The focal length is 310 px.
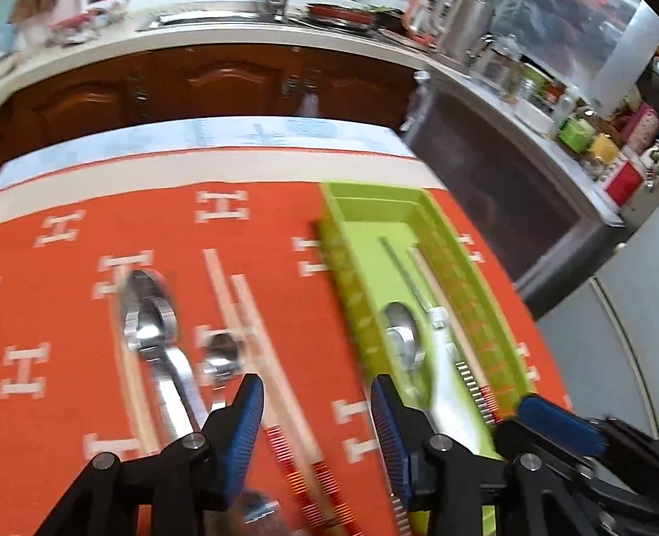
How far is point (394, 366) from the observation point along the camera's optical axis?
0.587ft

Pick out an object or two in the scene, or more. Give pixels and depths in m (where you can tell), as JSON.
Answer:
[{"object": "white spoon", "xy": [445, 392], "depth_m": 0.206}, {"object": "metal spoon", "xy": [400, 337]}, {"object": "small spoon", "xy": [223, 356], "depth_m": 0.192}, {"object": "lime-green tray", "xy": [367, 199], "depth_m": 0.304}, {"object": "orange mat", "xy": [61, 315], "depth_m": 0.175}, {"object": "cluttered counter", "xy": [314, 8]}]

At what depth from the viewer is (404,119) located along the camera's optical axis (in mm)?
908

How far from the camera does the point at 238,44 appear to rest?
1.798 feet

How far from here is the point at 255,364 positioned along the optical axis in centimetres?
19.9

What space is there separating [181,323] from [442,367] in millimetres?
194

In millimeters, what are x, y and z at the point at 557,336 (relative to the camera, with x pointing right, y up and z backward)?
(525, -136, -560)

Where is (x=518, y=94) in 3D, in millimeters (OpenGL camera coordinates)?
(532, 504, -657)

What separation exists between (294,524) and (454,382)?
166 millimetres

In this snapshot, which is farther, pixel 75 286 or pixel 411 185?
pixel 411 185

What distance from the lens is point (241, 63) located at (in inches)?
23.42

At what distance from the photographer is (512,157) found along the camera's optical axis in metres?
0.611

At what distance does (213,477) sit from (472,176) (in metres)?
0.836

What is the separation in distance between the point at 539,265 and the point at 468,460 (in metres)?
0.681

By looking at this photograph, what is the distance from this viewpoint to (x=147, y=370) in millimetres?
175

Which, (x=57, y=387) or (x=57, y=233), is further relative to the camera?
(x=57, y=233)

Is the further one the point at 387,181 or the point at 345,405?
the point at 387,181

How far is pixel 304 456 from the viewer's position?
16.8 cm
